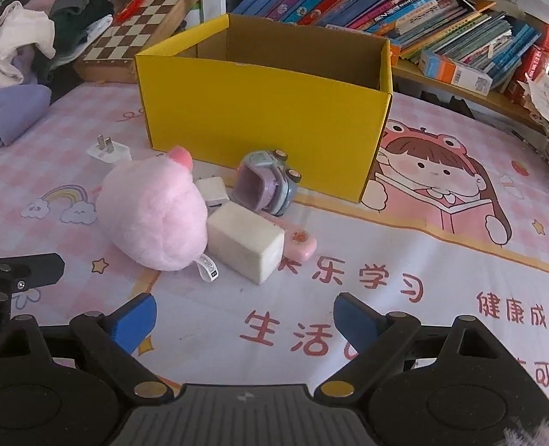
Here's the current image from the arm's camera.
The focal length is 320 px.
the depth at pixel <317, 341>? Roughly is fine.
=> 21 cm
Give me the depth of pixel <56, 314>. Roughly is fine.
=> 20 cm
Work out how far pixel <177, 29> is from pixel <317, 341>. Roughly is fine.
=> 65 cm
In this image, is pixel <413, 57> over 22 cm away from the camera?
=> yes
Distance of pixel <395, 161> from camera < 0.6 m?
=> yes
